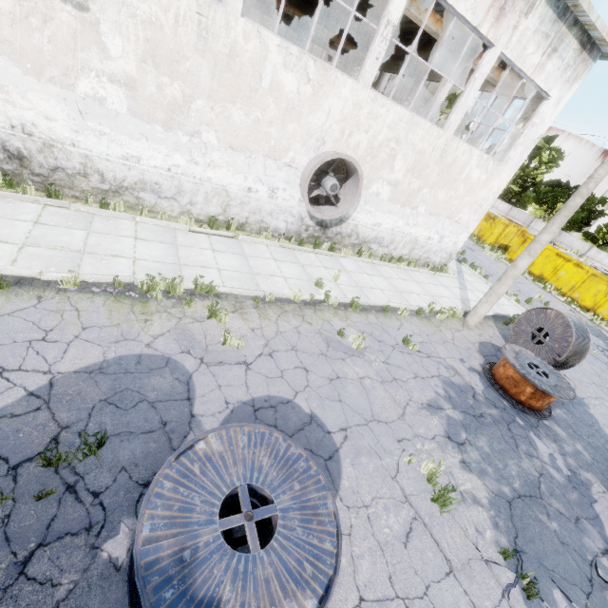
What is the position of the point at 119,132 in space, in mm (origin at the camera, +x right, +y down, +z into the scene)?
(-4737, -4396, 7793)

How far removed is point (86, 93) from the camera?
7121mm

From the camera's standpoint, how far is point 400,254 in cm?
1448

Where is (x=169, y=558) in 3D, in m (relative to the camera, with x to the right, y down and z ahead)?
(-1.18, 2.23, 2.67)

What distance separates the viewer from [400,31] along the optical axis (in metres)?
19.5

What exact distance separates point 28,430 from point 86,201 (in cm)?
684

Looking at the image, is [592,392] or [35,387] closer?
[35,387]

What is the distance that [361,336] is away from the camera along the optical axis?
25.5 feet

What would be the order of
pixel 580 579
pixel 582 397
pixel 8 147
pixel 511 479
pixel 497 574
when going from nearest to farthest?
pixel 497 574
pixel 580 579
pixel 511 479
pixel 8 147
pixel 582 397

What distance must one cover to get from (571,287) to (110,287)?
1148 inches

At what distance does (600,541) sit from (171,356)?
28.8 feet

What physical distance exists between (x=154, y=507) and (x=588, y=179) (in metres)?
12.9

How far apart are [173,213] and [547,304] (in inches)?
842

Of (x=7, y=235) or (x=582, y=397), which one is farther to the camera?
(x=582, y=397)

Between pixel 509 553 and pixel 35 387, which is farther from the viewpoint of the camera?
pixel 509 553

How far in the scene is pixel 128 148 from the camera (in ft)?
26.5

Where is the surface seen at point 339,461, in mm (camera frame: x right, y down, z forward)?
(591, 2608, 5043)

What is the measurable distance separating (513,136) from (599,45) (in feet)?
11.5

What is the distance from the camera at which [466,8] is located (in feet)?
29.0

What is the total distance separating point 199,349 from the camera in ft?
19.0

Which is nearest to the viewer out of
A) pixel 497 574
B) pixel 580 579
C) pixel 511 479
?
pixel 497 574

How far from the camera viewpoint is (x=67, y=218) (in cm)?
755

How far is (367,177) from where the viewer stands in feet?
36.7
